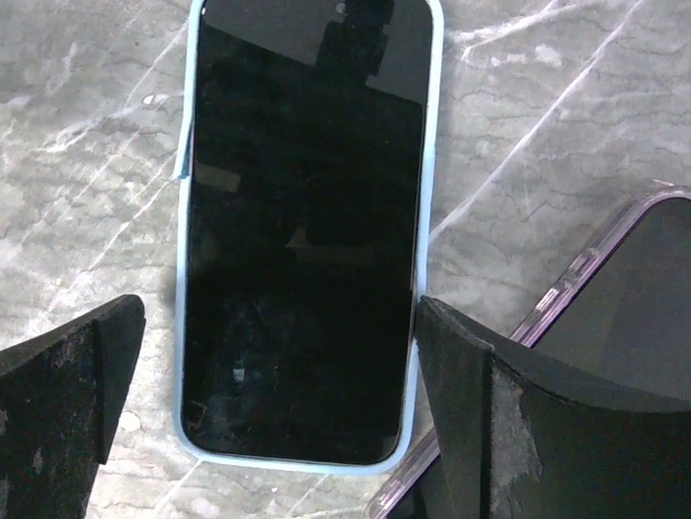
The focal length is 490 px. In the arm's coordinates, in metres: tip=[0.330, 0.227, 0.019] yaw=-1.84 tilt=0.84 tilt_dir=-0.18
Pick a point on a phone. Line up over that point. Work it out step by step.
Phone: at (306, 163)
Going straight down, the gripper lands at: (280, 308)
Gap right in the picture: about 0.008 m
Gap up in the picture: about 0.046 m
Picture right, in the arm's axes = (cos(yaw), sin(yaw)) = (cos(-1.84), sin(-1.84)) = (-0.266, -0.964)
Picture up, in the arm's axes = (-sin(yaw), cos(yaw)) = (0.964, -0.266)
Move = gap right * picture right + gap up * picture up = 0.008 * (-0.266, -0.964) + 0.046 * (0.964, -0.266) = (0.042, -0.020) m
New position = tip + move = (0.330, 0.227) + (0.042, -0.020) = (0.372, 0.207) m
Length of the move = sqrt(0.042^2 + (-0.020)^2) = 0.047 m
Already lined up (within 0.02 m)? 0.047 >= 0.02, so no
